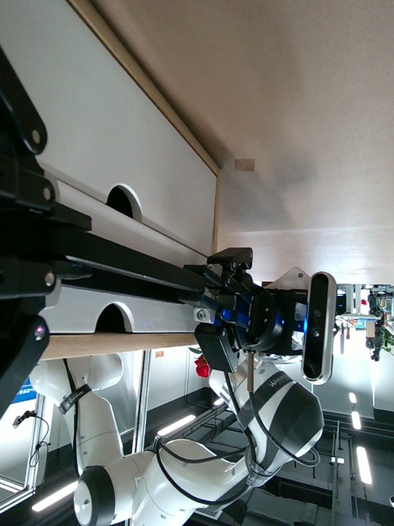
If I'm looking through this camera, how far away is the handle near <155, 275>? About 193 mm
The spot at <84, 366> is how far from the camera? About 808 mm
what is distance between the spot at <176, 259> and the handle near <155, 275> About 89 mm
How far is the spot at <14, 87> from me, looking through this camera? About 99 mm
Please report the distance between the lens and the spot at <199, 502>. About 461 mm
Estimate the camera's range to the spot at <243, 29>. About 196 mm
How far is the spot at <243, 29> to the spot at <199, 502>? About 560 mm
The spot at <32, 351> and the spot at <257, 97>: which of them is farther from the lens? The spot at <257, 97>
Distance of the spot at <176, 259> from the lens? About 282 mm
